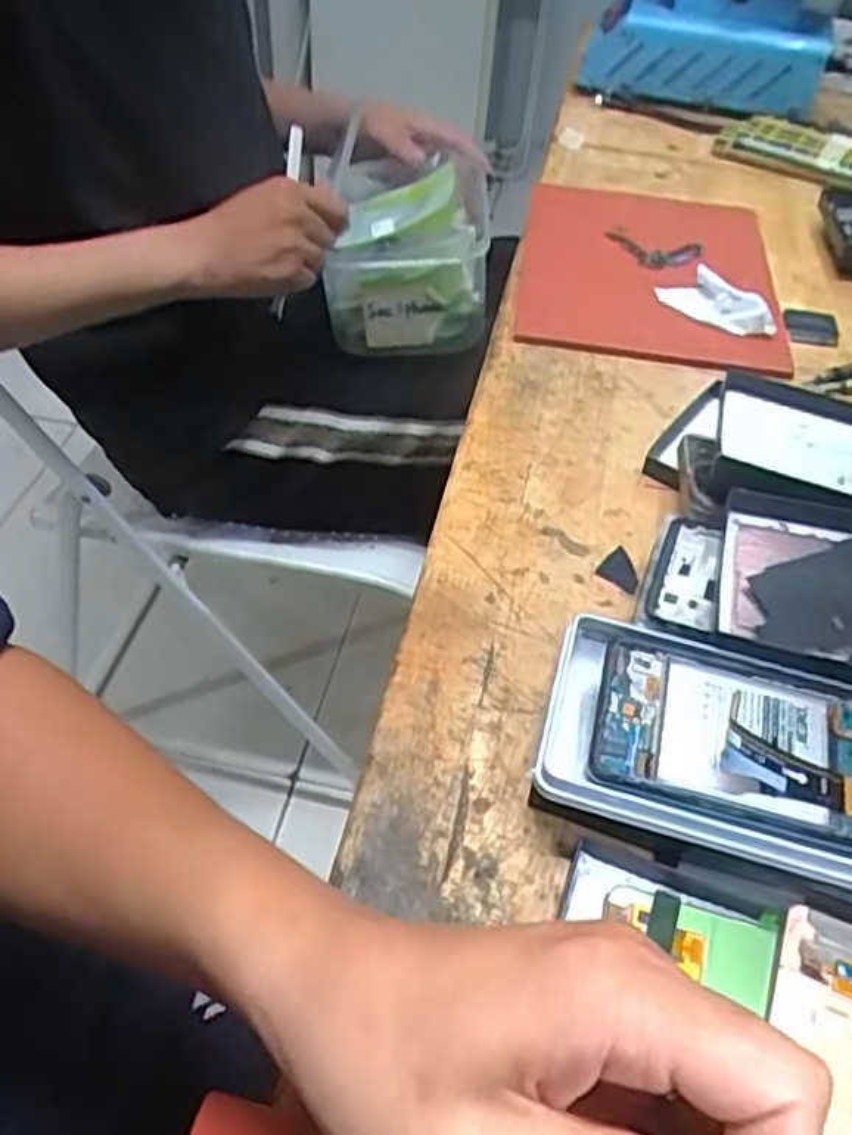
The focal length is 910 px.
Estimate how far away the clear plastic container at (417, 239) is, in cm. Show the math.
Edge pixels: (353, 124), (353, 355)
Physical span ≈ 21.3 cm
Span in pixels = 355 − 124 = 231 px
Depth = focal length × physical span ÷ span in pixels = 910 × 21.3 ÷ 231 = 83.9 cm
